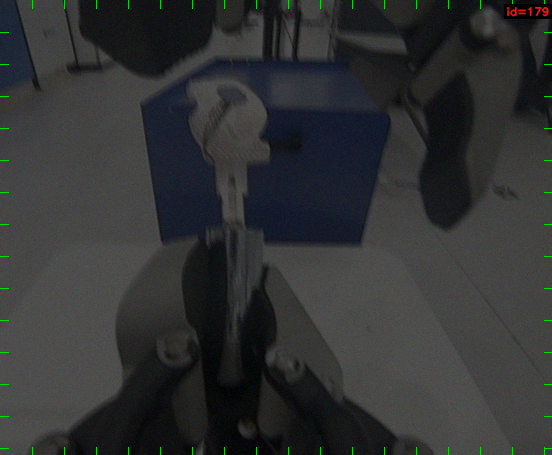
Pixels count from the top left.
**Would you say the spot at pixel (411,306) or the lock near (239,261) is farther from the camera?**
The spot at pixel (411,306) lies farther out.

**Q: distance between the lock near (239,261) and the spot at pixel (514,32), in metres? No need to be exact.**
It comes to 0.1 m.

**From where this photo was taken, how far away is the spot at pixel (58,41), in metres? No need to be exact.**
It's about 5.0 m away.

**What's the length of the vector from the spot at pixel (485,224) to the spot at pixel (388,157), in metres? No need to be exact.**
My estimate is 1.0 m.

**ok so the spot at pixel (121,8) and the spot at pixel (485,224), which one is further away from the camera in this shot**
That would be the spot at pixel (485,224).

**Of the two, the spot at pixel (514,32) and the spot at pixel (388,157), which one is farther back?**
The spot at pixel (388,157) is deeper.

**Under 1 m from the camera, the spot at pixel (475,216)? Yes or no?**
no

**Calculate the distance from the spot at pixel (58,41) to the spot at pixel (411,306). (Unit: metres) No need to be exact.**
The distance is about 6.2 m.

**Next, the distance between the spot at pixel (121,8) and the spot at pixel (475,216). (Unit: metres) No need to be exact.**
roughly 2.4 m

